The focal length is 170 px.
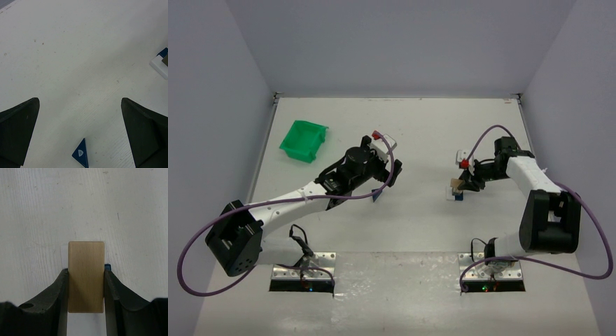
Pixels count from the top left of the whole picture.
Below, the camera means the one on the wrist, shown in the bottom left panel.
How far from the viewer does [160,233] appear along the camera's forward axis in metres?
0.228

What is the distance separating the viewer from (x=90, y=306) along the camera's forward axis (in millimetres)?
135

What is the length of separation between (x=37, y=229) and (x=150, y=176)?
16.9 cm

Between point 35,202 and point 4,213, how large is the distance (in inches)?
1.68

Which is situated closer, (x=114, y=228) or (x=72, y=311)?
(x=72, y=311)

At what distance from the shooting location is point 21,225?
22.6 cm

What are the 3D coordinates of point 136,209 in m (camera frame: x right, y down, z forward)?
(0.071, -0.058, 0.228)

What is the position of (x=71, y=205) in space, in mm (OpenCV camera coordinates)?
(-17, -62, 227)

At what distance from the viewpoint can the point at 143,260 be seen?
8.96 inches

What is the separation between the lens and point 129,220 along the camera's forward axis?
22.8 cm

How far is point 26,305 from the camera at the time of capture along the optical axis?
0.076 metres

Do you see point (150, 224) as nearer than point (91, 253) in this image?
No

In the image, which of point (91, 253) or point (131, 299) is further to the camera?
point (91, 253)

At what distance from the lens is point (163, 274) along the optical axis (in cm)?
22.7

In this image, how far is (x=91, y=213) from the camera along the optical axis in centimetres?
22.7

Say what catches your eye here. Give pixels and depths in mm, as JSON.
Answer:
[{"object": "tan block", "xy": [86, 272], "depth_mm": 136}]

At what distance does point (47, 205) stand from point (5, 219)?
0.191ft

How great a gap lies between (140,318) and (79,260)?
9.3cm
